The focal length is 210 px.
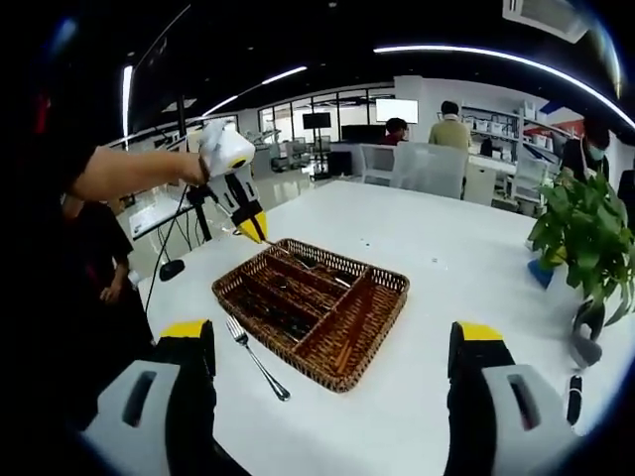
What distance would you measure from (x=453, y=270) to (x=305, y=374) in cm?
43.7

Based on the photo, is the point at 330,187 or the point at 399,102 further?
the point at 399,102

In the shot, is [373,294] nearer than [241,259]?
Yes

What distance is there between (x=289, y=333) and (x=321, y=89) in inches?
252.49

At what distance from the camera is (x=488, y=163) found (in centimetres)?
225.9

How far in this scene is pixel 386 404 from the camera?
0.704ft

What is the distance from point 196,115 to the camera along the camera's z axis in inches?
198.24

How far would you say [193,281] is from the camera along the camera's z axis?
0.489 m

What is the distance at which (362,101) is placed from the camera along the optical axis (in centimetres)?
504.4

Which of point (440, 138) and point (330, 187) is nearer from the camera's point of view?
point (330, 187)

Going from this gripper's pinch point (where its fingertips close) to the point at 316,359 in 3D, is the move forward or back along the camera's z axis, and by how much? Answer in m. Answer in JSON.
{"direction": "forward", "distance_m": 0.168}

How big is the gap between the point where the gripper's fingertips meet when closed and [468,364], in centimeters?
8.4

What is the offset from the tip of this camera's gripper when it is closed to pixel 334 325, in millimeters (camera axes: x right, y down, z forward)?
(-2, 118, 228)

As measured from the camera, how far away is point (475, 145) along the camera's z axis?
352.5 centimetres

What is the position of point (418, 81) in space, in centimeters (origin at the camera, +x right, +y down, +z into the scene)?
(228.1, -385.6, 403.0)

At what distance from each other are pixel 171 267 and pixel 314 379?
0.536 m

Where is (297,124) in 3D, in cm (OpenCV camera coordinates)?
(-96.7, -317.5, 560.8)

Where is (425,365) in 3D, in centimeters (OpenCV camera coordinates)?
(15.8, 22.3, 26.8)

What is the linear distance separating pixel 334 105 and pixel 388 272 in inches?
239.87

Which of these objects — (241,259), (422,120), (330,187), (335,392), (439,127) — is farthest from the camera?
(422,120)

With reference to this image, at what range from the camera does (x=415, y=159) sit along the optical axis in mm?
1145

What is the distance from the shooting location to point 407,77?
13.531ft

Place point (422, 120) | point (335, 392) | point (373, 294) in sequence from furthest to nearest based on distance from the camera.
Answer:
1. point (422, 120)
2. point (373, 294)
3. point (335, 392)

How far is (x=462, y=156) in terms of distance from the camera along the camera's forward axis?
0.964m

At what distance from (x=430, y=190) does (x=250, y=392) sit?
122.0 centimetres

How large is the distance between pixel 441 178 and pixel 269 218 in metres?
0.948

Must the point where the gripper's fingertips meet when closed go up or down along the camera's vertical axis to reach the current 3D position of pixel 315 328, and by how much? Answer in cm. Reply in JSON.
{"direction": "down", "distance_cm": 10.1}
